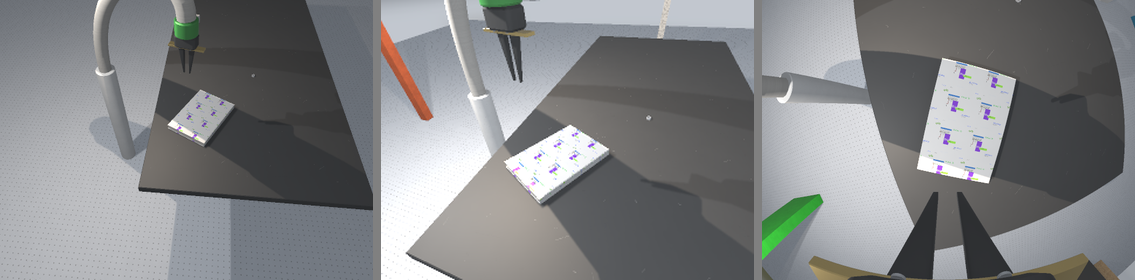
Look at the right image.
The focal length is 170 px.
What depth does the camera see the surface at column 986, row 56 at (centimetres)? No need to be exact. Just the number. 35
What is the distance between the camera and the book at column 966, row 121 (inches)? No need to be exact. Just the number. 14
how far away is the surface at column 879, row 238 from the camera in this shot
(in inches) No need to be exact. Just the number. 46
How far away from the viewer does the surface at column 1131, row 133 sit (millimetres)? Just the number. 1106
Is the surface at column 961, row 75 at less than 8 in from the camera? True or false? false
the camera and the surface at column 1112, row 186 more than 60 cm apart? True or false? true
